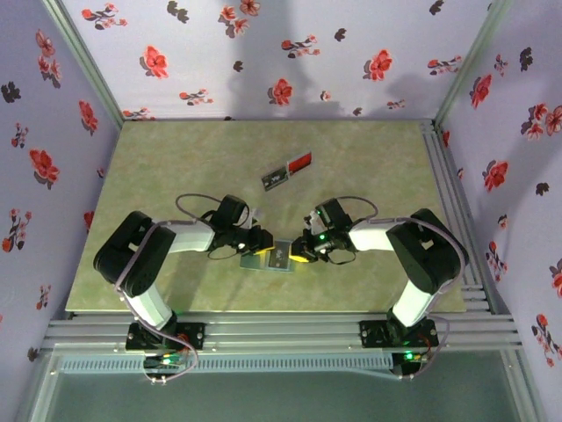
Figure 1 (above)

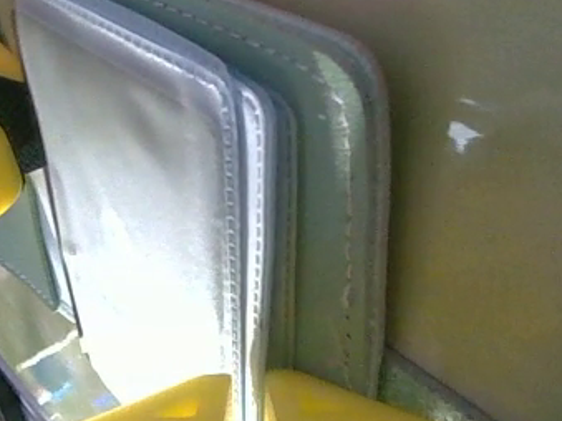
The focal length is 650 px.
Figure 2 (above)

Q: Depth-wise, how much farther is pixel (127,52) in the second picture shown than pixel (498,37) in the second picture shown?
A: 29mm
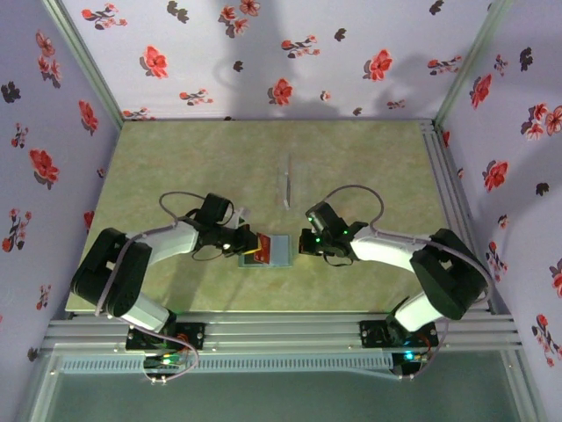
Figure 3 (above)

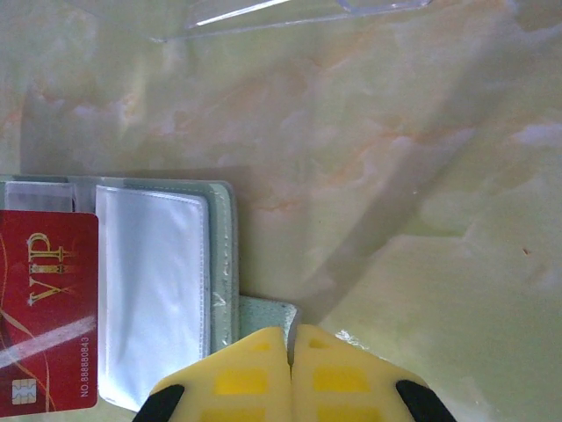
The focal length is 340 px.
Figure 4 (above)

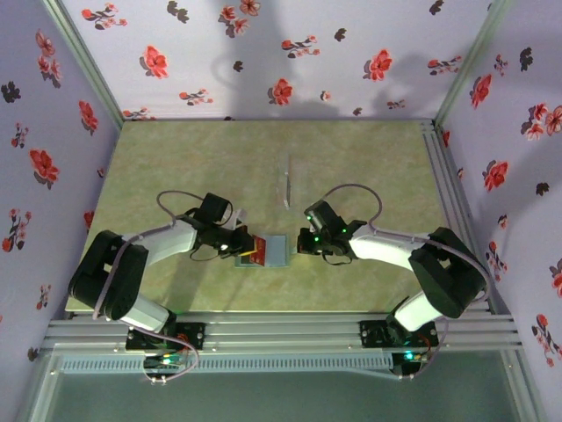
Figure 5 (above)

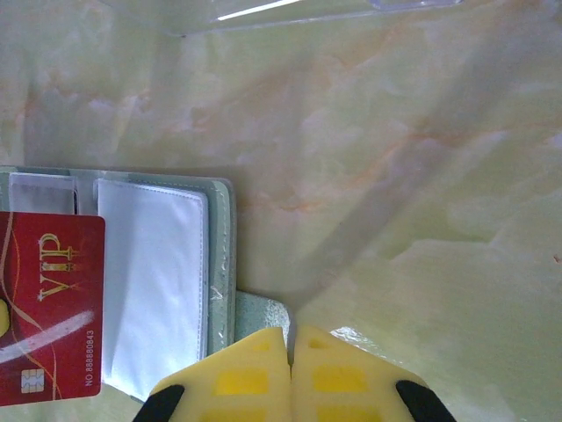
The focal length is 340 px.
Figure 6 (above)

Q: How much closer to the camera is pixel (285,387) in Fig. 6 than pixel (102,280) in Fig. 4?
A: 84mm
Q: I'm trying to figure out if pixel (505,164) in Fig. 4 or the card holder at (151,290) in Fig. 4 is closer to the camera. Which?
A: pixel (505,164) in Fig. 4
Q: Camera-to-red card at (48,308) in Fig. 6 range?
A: 146mm
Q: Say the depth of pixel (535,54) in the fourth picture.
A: 82mm
